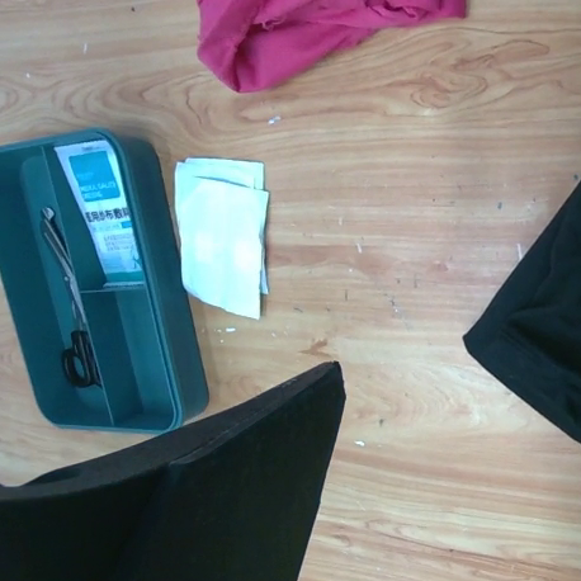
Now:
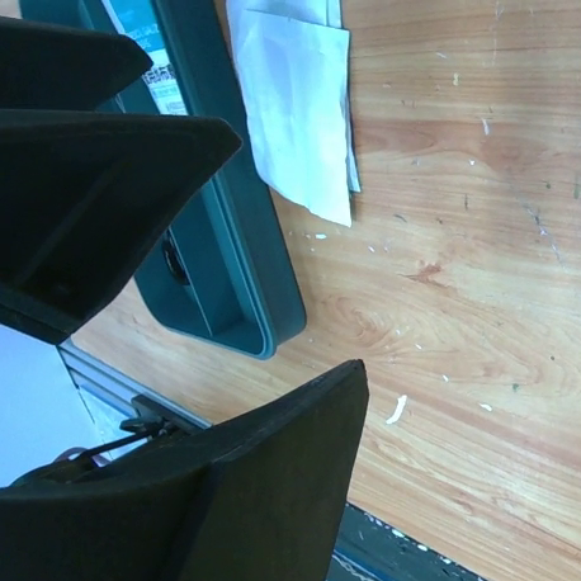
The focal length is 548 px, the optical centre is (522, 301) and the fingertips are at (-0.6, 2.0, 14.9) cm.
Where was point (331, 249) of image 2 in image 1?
[239, 338]
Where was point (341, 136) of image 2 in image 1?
[257, 256]
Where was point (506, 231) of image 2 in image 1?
[373, 311]
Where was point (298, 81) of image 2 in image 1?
[227, 221]
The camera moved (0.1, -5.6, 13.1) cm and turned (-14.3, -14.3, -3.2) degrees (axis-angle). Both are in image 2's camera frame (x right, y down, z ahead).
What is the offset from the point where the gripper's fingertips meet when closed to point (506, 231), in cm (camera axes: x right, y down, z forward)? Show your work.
In image 1: (373, 311)
Lens distortion: small
With the camera's turn undone = (373, 311) rotated by (14.3, 14.3, 3.2) degrees = (515, 169)
Disparity in y = 169 - 231 = -62 px
Pixels from centre = 169 - 301 = -132 px
Depth = (focal length * move down - pixels from centre * move ahead) / disparity = (548 * (-5.6) - (-132) * 13.1) / (-62) = (-3068.8 - (-1729.2)) / (-62) = -1339.6 / (-62) = 21.6 cm
Right of the camera = (x - centre x) * depth / focal length = (506 - 522) * 21.6 / 548 = -0.6 cm
Down from the camera = (y - centre y) * depth / focal length = (231 - 301) * 21.6 / 548 = -2.8 cm
Offset = (right, down, depth) - fingertips = (-0.6, -2.8, 21.6) - (-0.6, 2.0, 14.9) = (0.0, -4.8, 6.7) cm
Between the fingers? no
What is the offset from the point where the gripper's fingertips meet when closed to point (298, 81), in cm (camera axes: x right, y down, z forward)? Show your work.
In image 1: (227, 221)
Lens distortion: small
With the camera's turn undone = (227, 221) rotated by (14.3, 14.3, 3.2) degrees = (380, 75)
Disparity in x = 380 - 298 = 82 px
Pixels from centre = 380 - 522 = -142 px
Depth = (focal length * move right - pixels from centre * move ahead) / disparity = (548 * 0.1 - (-142) * 13.1) / 82 = (54.8 - (-1860.2)) / 82 = 1915 / 82 = 23.4 cm
Right of the camera = (x - centre x) * depth / focal length = (298 - 522) * 23.4 / 548 = -9.6 cm
Down from the camera = (y - centre y) * depth / focal length = (81 - 301) * 23.4 / 548 = -9.4 cm
Offset = (right, down, depth) - fingertips = (-9.6, -9.4, 23.4) - (-0.6, 2.0, 14.9) = (-9.0, -11.4, 8.5) cm
Between the fingers? no
